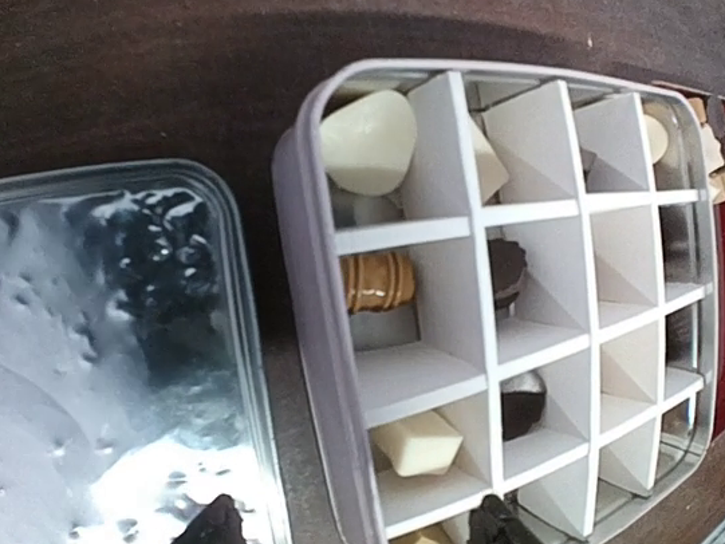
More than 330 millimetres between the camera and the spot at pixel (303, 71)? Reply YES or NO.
NO
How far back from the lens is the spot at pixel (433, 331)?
157 millimetres
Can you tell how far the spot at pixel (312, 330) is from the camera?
138 millimetres
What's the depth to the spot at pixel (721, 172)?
233 millimetres
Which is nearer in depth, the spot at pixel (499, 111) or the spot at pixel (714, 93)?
The spot at pixel (499, 111)
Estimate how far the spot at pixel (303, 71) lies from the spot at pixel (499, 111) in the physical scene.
75 millimetres
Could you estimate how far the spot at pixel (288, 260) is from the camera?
150 millimetres
